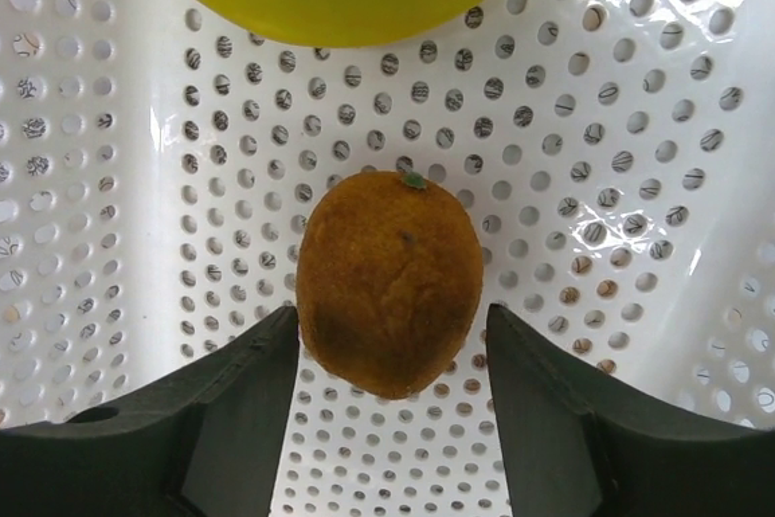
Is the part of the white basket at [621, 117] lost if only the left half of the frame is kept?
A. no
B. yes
B
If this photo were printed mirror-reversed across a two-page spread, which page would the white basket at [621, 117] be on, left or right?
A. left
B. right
A
